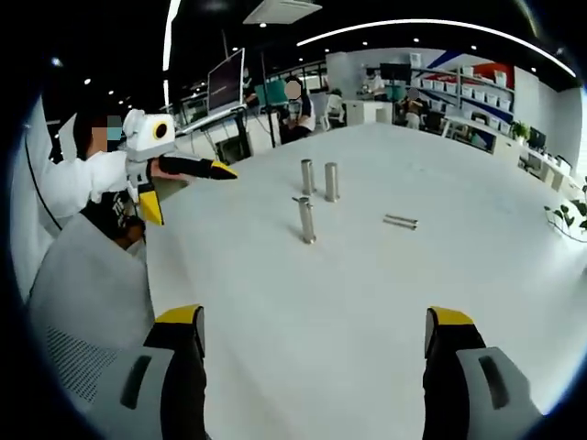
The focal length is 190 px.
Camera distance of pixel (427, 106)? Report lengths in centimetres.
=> roughly 322 cm
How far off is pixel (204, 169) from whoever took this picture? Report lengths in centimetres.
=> roughly 27 cm
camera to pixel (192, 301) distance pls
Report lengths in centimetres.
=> roughly 20 cm
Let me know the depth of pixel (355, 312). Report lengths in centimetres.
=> roughly 17 cm
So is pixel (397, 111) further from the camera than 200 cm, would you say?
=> yes
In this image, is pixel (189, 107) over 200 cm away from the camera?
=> yes
